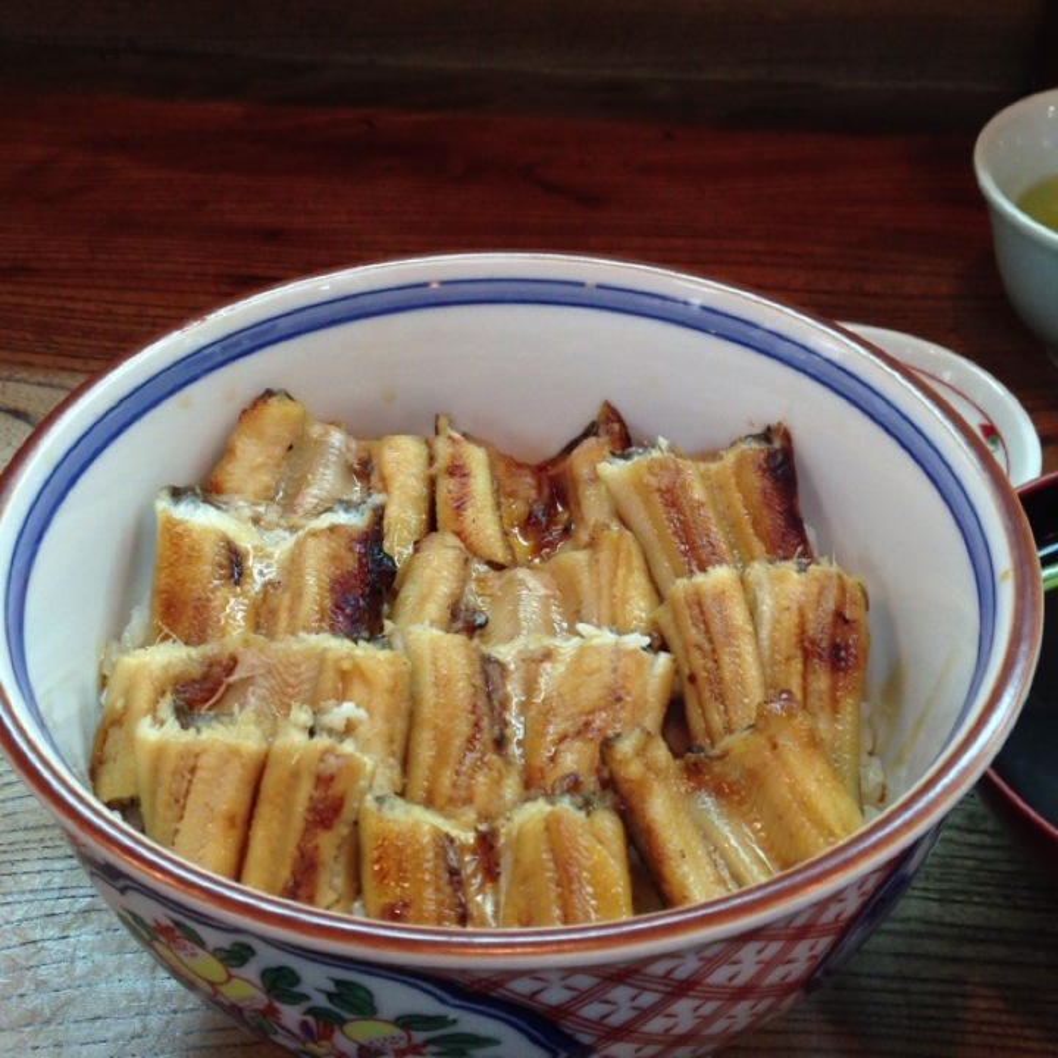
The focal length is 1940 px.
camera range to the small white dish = 41.9 centimeters
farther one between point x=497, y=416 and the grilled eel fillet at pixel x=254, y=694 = point x=497, y=416
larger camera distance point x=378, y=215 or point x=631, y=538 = point x=378, y=215
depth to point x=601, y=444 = 35.7 centimeters
